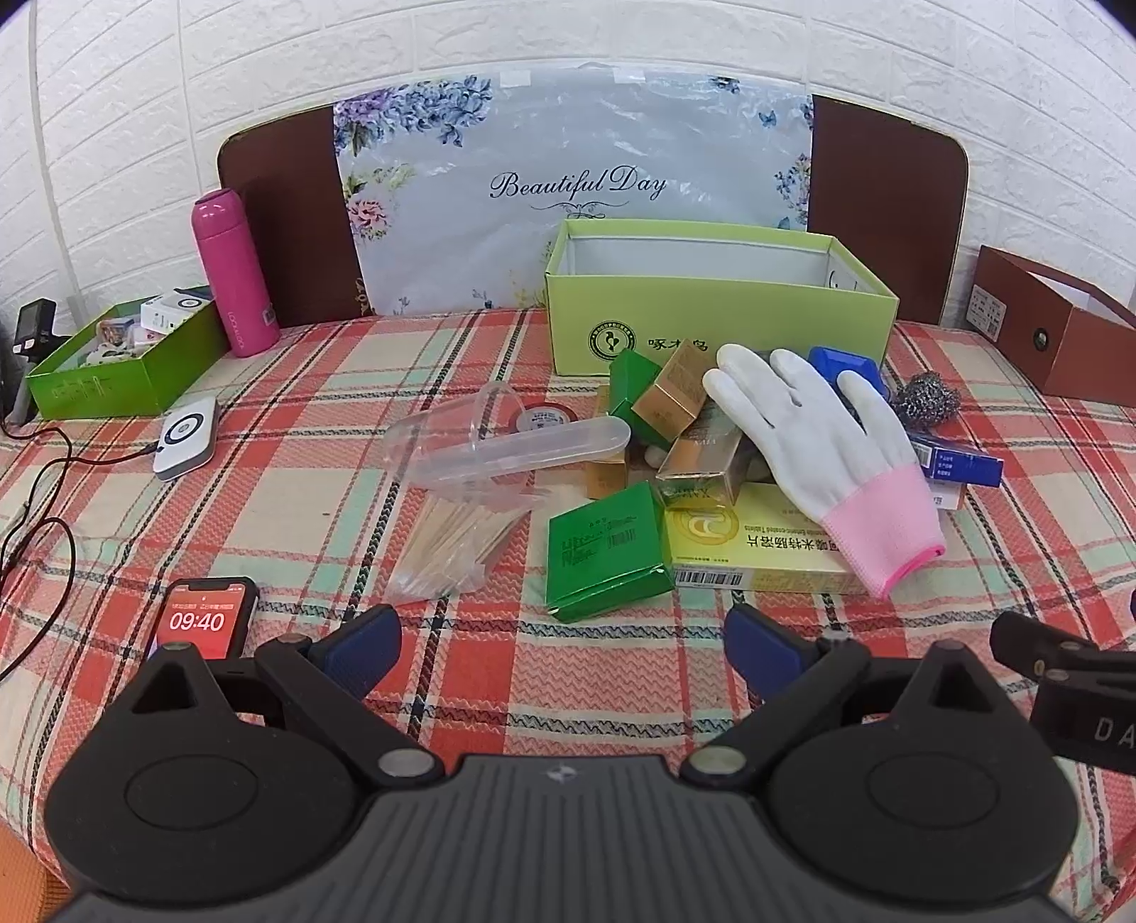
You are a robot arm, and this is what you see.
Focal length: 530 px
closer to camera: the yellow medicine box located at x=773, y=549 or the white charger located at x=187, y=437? The yellow medicine box.
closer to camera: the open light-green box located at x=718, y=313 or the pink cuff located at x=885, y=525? The pink cuff.
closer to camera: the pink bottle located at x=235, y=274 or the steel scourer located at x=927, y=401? The steel scourer.
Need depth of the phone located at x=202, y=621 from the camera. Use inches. ~9.6 inches.
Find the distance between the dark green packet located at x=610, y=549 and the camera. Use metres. ~0.250 metres.
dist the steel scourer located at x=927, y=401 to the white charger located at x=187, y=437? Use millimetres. ~608 millimetres.
